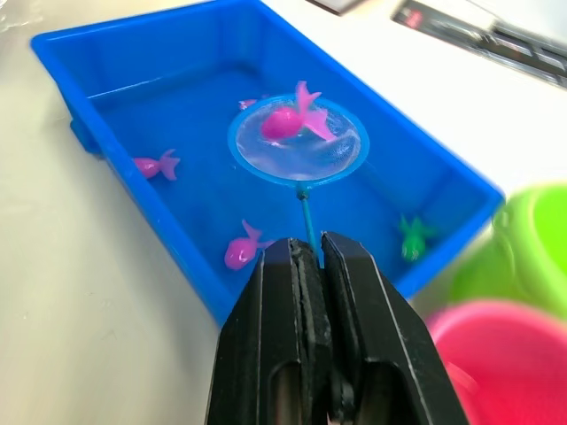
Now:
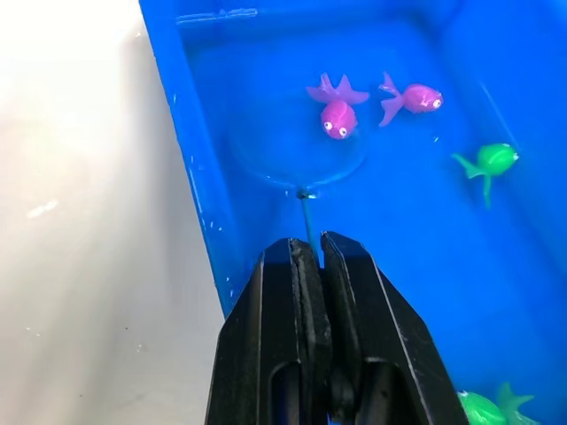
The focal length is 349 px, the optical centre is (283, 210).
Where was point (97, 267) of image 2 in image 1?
[81, 283]
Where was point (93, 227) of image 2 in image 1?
[70, 258]
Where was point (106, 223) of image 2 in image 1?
[79, 253]
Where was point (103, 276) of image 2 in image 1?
[87, 287]
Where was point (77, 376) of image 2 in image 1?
[88, 354]
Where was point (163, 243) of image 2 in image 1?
[125, 254]
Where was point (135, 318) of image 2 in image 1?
[119, 305]
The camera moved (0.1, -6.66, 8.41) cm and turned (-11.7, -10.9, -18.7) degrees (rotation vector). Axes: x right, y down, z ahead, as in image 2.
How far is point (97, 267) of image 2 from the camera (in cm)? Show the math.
Match in image 1: (81, 283)
Lens distortion: small
Without the rotation = (81, 283) rotated by (11.7, 10.9, 18.7) degrees = (161, 157)
Shift in y = 157 - 267 = -110 px
Pixels from centre = 157 - 210 = -53 px
Depth = (focal length · move down - pixels from centre · move ahead) / shift = (349 · (-6.66) - (-53) · 8.41) / (-110) = (-2324.34 - (-445.73)) / (-110) = -1878.61 / (-110) = 17.1 cm
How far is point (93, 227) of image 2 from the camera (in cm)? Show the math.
Match in image 1: (70, 258)
Lens distortion: small
Without the rotation = (70, 258) rotated by (11.7, 10.9, 18.7) degrees = (157, 131)
Shift in y = 131 - 227 = -96 px
Pixels from centre = 131 - 210 = -79 px
Depth = (focal length · move down - pixels from centre · move ahead) / shift = (349 · (-6.66) - (-79) · 8.41) / (-96) = (-2324.34 - (-664.39)) / (-96) = -1659.95 / (-96) = 17.3 cm
